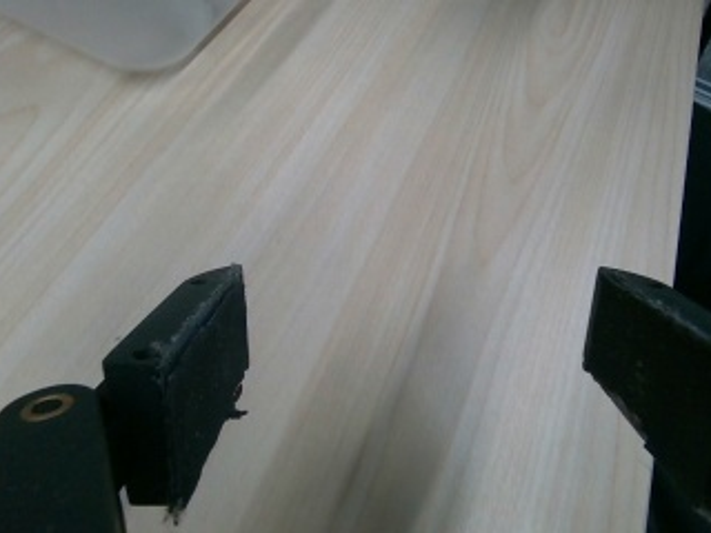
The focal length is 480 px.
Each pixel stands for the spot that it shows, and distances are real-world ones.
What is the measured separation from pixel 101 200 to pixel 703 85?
4.748 ft

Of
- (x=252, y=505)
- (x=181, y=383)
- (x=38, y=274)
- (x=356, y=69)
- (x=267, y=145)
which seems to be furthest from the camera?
(x=356, y=69)

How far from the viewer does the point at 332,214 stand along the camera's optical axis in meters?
0.17

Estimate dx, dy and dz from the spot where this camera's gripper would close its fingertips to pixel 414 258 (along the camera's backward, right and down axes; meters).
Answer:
(-0.053, 0.006, -0.010)

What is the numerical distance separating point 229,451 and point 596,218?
152 mm

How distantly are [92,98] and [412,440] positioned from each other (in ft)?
0.54

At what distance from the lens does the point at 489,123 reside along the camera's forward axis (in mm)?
196

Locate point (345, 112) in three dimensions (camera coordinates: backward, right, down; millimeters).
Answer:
(-191, -4, -61)

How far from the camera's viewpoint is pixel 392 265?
0.16m

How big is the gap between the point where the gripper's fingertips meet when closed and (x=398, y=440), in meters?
0.05

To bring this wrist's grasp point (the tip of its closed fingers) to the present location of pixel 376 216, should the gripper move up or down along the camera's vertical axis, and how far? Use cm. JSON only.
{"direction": "up", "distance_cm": 2.5}

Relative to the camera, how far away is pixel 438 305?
15.9 cm

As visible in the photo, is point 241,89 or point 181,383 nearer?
point 181,383

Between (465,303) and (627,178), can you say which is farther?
(627,178)

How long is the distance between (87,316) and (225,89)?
0.322 ft

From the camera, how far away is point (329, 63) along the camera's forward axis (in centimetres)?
20.1

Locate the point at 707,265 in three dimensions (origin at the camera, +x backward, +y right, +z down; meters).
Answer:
(-0.258, 0.196, -0.001)

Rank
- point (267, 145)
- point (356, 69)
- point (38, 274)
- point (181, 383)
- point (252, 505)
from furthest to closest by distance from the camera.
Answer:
point (356, 69)
point (267, 145)
point (38, 274)
point (252, 505)
point (181, 383)

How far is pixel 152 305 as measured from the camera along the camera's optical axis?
149 mm

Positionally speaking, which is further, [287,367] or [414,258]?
[414,258]

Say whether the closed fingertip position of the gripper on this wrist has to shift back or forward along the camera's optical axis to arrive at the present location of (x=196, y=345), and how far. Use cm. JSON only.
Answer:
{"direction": "back", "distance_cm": 3.9}

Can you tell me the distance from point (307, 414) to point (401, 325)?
0.131 ft

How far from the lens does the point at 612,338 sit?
0.284 feet

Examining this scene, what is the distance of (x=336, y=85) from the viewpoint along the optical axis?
0.20 m

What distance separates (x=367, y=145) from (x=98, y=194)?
0.10 m

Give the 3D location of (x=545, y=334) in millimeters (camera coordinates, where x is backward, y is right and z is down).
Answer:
(-158, 64, 23)

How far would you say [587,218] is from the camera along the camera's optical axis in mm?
181
